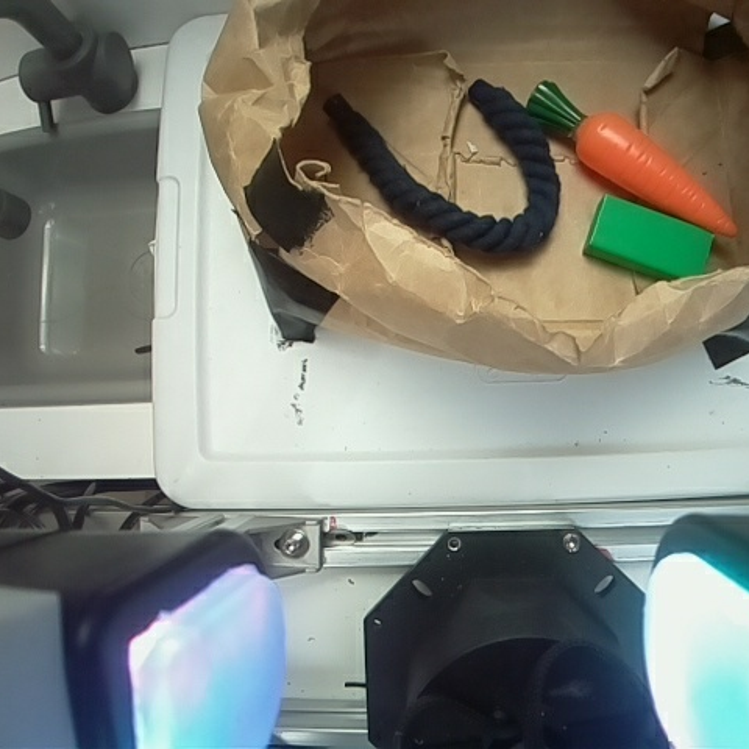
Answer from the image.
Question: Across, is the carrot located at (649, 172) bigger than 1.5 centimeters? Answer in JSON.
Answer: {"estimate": true}

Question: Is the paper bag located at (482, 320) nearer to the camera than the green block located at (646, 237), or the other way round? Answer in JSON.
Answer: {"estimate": "paper bag"}

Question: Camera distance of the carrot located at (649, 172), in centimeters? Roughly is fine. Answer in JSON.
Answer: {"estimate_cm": 26}

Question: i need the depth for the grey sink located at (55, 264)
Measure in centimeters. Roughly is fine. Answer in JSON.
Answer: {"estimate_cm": 35}

